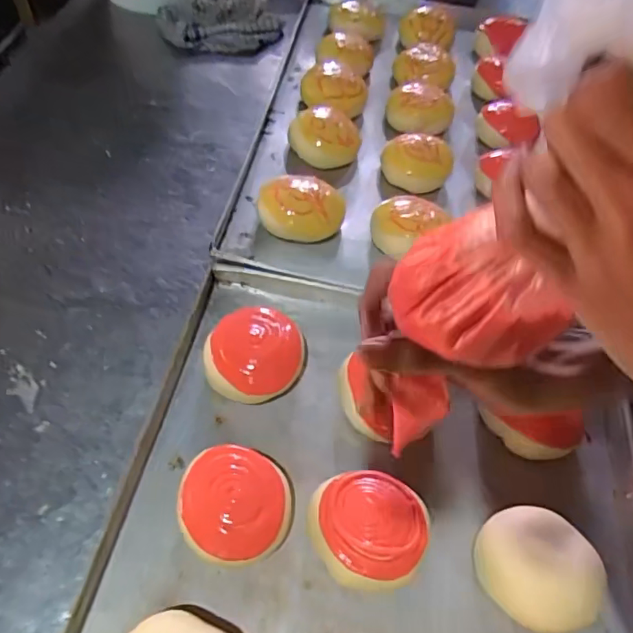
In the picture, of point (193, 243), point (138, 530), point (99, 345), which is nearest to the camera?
point (138, 530)

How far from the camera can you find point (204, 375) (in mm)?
514

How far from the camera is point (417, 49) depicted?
2.722 feet

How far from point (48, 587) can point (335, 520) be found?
0.768ft

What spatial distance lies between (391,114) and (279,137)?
6.52 inches

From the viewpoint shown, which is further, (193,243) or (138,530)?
(193,243)

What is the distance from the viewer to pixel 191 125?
720mm

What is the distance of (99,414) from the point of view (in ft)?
1.626

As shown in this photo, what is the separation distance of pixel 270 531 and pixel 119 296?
0.306m

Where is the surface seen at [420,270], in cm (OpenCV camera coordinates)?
(5.0, -2.2, 24.8)

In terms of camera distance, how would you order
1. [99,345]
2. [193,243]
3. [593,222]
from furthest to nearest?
[193,243], [99,345], [593,222]

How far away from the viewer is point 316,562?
1.414ft

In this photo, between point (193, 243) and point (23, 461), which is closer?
point (23, 461)

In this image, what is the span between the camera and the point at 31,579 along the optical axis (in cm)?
41.1

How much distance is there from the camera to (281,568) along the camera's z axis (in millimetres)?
426

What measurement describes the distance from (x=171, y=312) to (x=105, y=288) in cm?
8.0

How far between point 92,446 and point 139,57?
2.066 ft

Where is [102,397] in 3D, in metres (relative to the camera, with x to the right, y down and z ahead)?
(-0.208, 0.079, 0.505)

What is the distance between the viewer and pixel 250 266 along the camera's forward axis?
0.562 meters

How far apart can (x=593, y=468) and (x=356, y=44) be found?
0.703m

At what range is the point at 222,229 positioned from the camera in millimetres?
621

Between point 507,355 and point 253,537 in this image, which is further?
point 253,537

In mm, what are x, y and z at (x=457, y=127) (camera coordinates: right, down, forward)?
(221, -295, 810)
